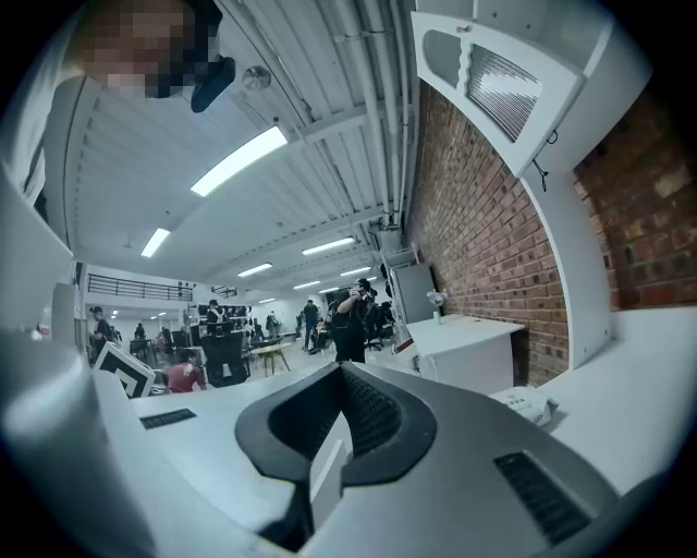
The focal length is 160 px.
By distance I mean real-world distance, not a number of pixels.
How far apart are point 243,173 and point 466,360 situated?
8.393 feet

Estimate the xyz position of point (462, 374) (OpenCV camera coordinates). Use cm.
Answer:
(57.9, 47.8, 67.1)

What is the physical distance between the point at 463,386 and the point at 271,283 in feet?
14.118

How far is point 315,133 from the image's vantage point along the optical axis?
4.095 feet

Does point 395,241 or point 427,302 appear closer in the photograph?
point 427,302

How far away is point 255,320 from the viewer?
13.182 ft

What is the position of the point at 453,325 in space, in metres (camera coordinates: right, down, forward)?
(0.861, 0.369, 1.189)

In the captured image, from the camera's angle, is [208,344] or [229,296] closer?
[208,344]

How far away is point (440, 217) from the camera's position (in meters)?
1.501

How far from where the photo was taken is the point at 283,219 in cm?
275.1

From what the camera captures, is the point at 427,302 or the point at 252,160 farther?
the point at 427,302

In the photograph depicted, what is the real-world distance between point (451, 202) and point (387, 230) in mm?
2121

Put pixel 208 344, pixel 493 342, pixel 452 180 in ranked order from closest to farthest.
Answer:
pixel 493 342 < pixel 452 180 < pixel 208 344

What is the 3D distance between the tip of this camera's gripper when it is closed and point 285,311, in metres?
4.292

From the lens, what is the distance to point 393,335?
13.318 ft

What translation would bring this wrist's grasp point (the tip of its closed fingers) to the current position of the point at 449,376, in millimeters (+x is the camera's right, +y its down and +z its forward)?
(518, 434, 581)

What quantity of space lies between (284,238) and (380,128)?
109.32 inches

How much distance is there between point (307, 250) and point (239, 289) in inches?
93.37

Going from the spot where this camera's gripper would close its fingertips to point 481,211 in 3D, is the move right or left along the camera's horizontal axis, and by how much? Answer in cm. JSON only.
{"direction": "right", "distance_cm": 85.6}

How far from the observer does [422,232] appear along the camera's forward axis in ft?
7.495

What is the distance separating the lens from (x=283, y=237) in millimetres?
3318

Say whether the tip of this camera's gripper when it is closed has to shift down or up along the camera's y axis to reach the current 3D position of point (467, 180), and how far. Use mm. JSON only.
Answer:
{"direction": "up", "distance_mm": 719}

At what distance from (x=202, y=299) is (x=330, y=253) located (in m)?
3.638

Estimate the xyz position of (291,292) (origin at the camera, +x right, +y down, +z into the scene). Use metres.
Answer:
(-1.454, 0.321, 4.104)

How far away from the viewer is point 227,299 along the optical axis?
3909 mm

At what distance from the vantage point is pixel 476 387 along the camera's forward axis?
635mm

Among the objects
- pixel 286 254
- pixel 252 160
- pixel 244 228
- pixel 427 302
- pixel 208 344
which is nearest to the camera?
pixel 252 160
